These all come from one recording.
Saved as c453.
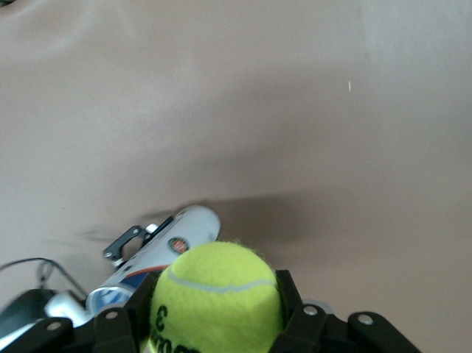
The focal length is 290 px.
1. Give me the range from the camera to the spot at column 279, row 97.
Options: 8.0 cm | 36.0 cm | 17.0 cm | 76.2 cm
36.0 cm
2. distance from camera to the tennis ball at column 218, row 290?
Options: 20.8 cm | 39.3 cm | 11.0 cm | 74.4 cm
11.0 cm
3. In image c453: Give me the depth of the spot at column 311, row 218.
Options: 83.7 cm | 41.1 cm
41.1 cm
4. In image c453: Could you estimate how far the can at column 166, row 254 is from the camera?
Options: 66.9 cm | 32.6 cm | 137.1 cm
32.6 cm
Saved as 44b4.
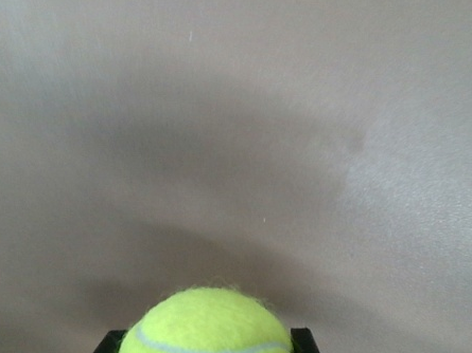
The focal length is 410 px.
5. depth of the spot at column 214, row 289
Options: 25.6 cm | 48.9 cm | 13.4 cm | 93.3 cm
13.4 cm
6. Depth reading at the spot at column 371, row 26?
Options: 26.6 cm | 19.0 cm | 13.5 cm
19.0 cm
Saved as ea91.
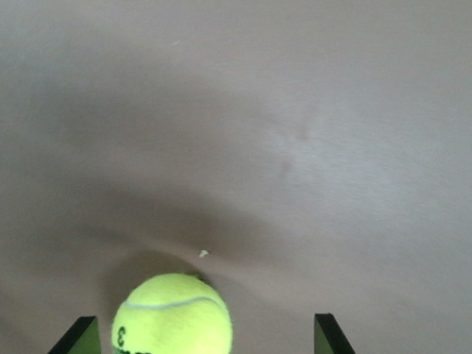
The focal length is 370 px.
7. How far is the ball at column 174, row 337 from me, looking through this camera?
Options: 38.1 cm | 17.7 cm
17.7 cm
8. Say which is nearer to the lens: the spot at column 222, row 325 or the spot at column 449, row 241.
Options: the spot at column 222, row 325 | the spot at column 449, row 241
the spot at column 222, row 325
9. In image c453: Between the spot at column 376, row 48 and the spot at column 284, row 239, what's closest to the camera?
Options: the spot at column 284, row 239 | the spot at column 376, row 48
the spot at column 376, row 48
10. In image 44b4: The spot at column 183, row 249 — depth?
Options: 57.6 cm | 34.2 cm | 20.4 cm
20.4 cm
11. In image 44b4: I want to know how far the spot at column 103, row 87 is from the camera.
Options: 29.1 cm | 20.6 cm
20.6 cm
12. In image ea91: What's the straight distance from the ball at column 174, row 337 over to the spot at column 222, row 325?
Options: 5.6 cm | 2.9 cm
2.9 cm
